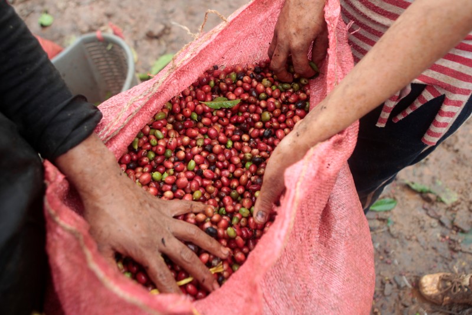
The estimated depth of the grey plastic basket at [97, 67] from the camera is 114.2 centimeters.
